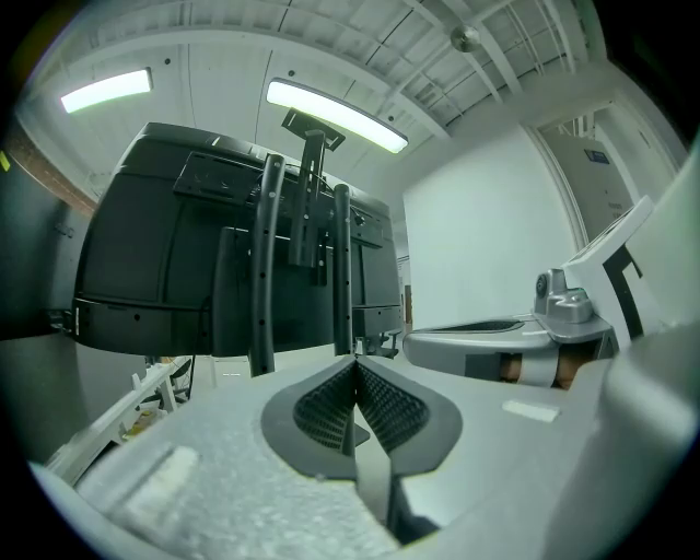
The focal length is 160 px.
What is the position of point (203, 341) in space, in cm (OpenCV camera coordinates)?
(-32.1, 13.9, 27.1)

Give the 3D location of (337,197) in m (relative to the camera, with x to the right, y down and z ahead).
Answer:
(-0.046, -0.238, 0.460)

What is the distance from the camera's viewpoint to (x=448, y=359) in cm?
8.7

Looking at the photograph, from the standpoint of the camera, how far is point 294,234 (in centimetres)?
39.2

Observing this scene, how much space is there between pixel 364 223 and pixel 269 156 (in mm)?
366

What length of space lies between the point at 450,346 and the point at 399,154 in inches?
88.36

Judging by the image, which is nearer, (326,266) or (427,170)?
(326,266)

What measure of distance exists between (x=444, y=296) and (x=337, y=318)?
120.9cm

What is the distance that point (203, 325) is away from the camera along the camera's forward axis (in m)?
0.280

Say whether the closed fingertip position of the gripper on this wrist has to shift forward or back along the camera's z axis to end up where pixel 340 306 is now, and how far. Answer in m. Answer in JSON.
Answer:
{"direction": "forward", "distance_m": 0.306}

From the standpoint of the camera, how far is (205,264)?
0.992ft

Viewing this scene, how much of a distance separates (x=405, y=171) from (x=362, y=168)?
0.554 meters

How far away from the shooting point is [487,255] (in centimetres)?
100.2

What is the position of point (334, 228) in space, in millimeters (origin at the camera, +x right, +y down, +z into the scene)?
(-53, -140, 454)

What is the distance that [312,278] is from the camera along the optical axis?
0.462 m

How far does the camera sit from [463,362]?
0.080m

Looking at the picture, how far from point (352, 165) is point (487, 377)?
7.690 ft

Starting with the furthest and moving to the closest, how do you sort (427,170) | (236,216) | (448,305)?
(427,170), (448,305), (236,216)

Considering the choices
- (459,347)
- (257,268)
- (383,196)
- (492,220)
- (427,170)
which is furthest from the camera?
(383,196)

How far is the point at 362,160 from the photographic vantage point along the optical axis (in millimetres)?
1787

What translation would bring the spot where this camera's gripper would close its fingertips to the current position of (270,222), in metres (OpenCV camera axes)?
(-0.180, -0.168, 0.204)

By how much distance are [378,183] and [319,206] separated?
218.2 centimetres

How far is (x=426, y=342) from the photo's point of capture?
0.101m

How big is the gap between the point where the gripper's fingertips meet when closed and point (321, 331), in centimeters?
36.5

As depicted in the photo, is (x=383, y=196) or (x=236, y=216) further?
(x=383, y=196)

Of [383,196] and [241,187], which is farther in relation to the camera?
[383,196]

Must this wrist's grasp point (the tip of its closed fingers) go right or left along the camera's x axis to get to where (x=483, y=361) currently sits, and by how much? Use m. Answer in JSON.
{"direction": "right", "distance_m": 0.064}
